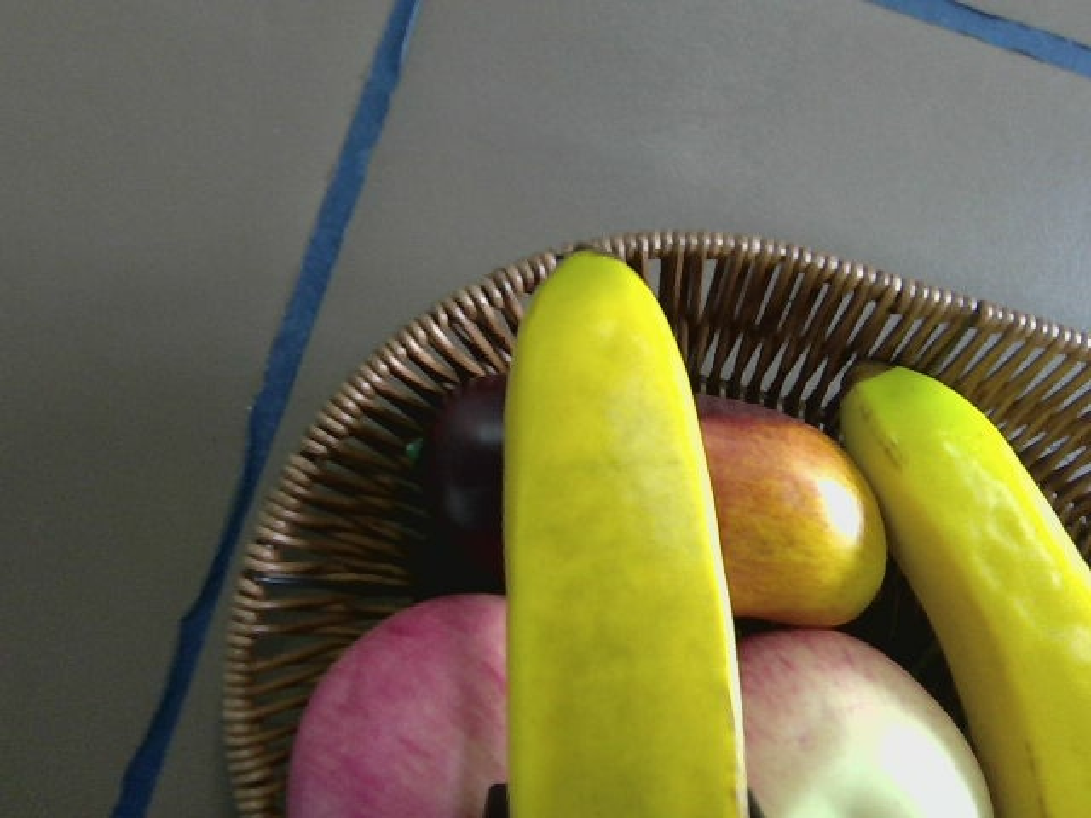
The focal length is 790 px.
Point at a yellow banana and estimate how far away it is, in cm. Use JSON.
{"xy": [623, 672], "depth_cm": 10.7}
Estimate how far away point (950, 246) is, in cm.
25.0
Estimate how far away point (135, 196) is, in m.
0.25
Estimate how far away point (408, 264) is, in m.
0.25
